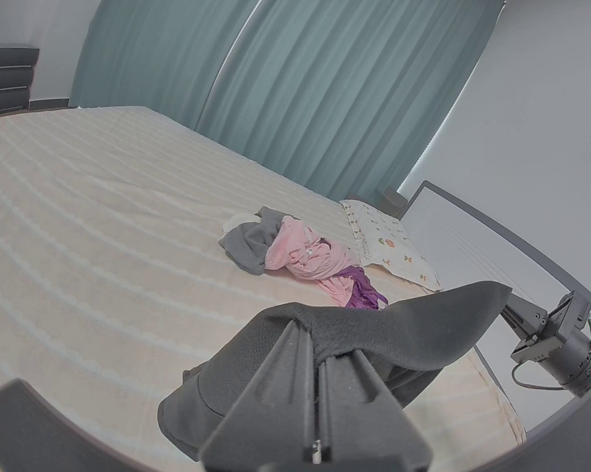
### Find the depth of the surface at (193, 294). In inches, please. Tell me briefly.
The camera is 15.4 inches from the surface at (193, 294).

### Depth-wise, the surface at (396, 199) or the surface at (421, 284): which comes first? Tell me briefly.
It's the surface at (421, 284).

### What's the distance from my viewpoint to the surface at (490, 153) (inches)? Tell me briefly.
33.6 inches from the camera.

### Where along the depth axis is the surface at (298, 114), counting from the camera (inches)? Tell me briefly.
I'd say 56.1 inches.

